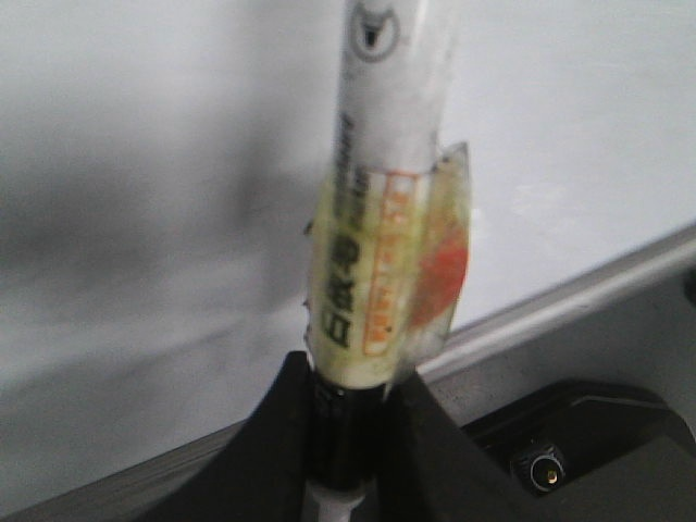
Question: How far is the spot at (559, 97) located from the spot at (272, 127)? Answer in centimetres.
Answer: 7.6 centimetres

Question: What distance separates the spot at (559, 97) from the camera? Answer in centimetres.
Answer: 14.0 centimetres

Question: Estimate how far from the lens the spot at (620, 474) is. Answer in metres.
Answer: 0.787 metres

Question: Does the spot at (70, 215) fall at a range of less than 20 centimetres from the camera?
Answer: yes

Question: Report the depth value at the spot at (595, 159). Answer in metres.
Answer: 0.159 metres

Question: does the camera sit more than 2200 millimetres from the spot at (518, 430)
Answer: no

